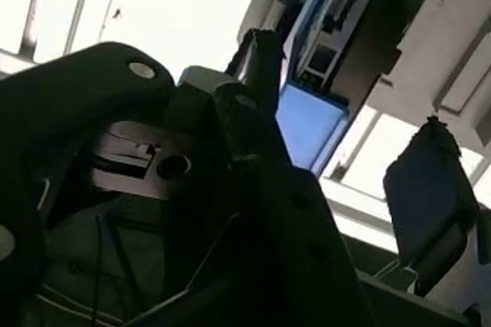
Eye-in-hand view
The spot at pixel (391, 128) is 0 centimeters above the table.
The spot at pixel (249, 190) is 24 centimeters above the table.
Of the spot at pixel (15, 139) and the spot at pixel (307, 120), the spot at pixel (15, 139) is higher.
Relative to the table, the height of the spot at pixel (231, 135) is 22 centimeters.
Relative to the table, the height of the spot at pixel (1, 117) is 24 centimeters.
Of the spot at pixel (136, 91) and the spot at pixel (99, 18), the spot at pixel (136, 91) is higher.
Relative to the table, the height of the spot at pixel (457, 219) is 21 centimeters.
